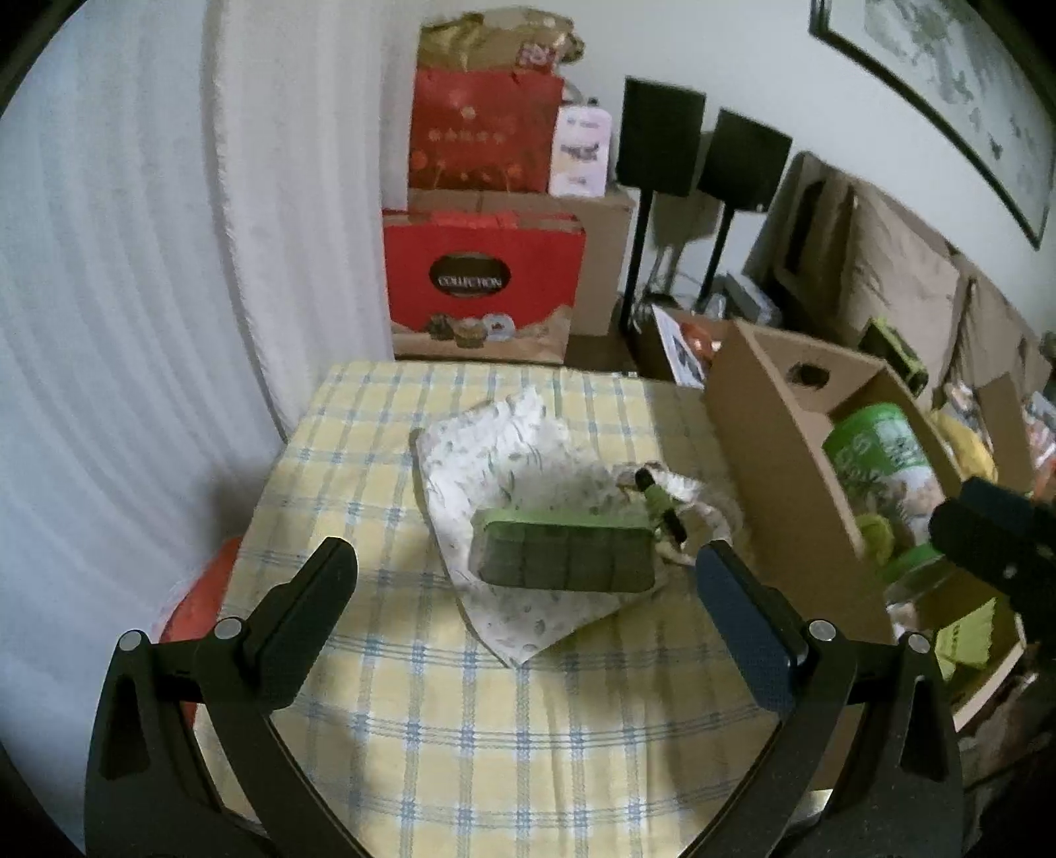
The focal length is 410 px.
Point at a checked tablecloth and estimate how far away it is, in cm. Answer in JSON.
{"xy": [462, 726], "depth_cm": 17.1}
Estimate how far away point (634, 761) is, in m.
0.16
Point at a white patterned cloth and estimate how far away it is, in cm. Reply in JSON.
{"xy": [502, 462], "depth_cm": 27.6}
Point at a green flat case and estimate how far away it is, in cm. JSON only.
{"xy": [565, 552], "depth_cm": 22.8}
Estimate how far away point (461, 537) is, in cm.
24.8
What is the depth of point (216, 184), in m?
0.18
